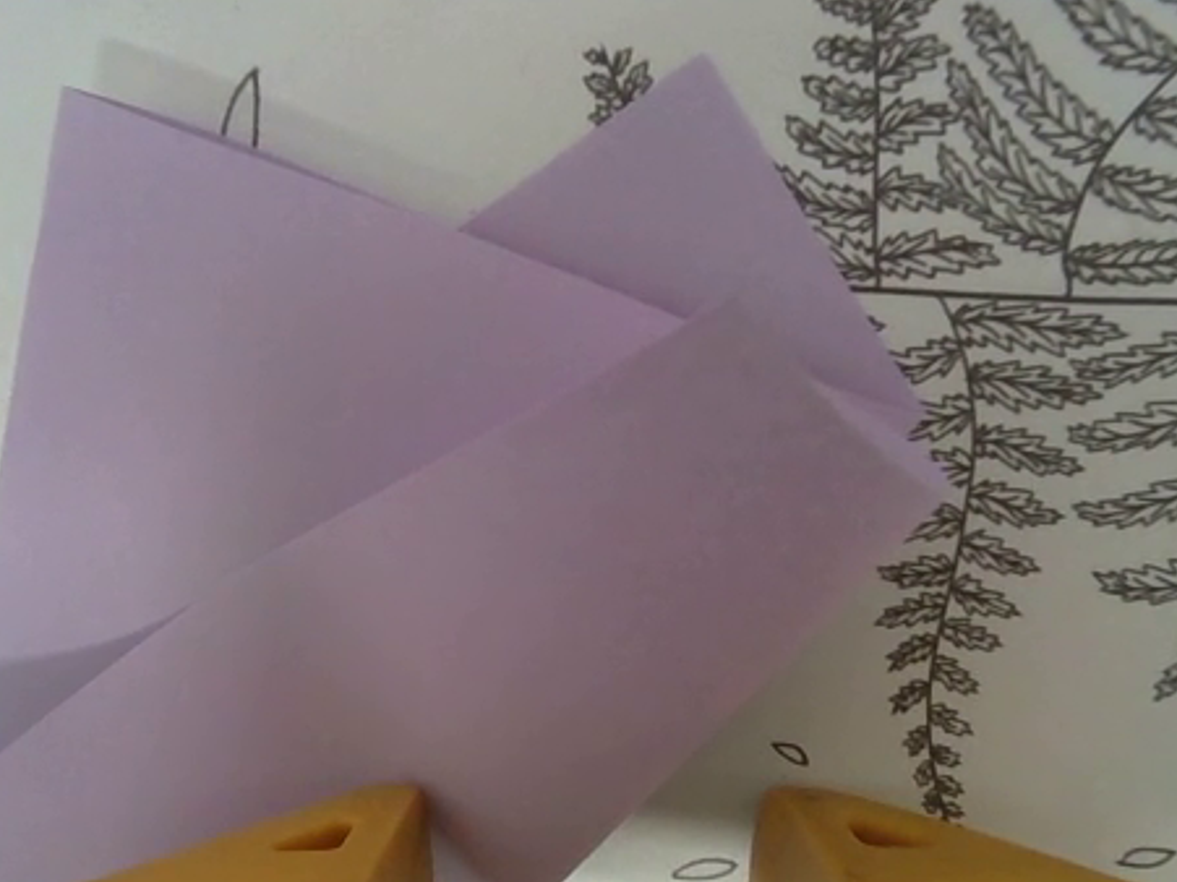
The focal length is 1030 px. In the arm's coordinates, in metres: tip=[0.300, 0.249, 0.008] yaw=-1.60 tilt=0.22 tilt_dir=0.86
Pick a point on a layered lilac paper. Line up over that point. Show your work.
Layered lilac paper: at (379, 494)
Spot straight below the gripper: (601, 835)
Offset right in the picture ~ -0.016 m
Offset up in the picture ~ 0.034 m
Picture right, in the arm's axes = (cos(yaw), sin(yaw)) = (cos(-1.60), sin(-1.60)) = (-0.029, -1.000)
Picture up, in the arm's axes = (-sin(yaw), cos(yaw)) = (1.000, -0.029)
Move = offset right * picture right + offset up * picture up = -0.016 * (-0.029, -1.000) + 0.034 * (1.000, -0.029) = (0.034, 0.015) m
Target = tip + move = (0.300, 0.249) + (0.034, 0.015) = (0.334, 0.264) m
Length of the move = sqrt(0.034**2 + 0.015**2) = 0.037 m
Lined up before the move (within 0.02 m)? 0.037 >= 0.02, so no
